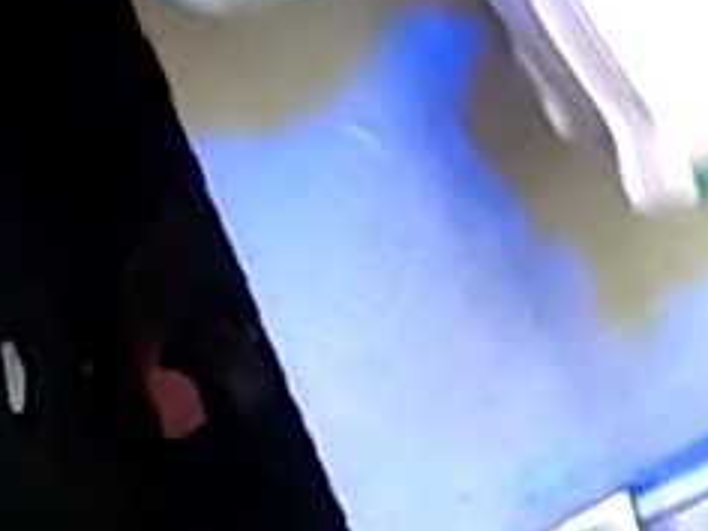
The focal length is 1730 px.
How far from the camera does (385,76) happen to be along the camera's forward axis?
51.2 centimetres

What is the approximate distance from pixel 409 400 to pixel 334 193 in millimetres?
65

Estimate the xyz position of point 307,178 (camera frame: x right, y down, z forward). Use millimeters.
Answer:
(-14, -26, 512)

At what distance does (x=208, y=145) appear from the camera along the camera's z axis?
515mm

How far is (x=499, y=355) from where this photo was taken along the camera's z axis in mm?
499

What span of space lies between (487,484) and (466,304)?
53mm

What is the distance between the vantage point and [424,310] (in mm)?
504

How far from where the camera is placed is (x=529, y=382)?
49.6 centimetres

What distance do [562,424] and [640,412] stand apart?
23 mm

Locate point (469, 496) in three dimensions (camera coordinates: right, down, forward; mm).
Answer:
(33, 65, 489)

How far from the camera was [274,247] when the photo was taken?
1.671 ft

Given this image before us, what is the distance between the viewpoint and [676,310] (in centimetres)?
49.6

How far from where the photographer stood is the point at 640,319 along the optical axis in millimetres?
497

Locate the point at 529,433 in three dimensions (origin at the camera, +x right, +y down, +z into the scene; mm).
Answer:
(50, 48, 492)

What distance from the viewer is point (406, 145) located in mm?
511

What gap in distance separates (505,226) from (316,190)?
5.7cm

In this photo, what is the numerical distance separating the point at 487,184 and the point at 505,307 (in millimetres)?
37
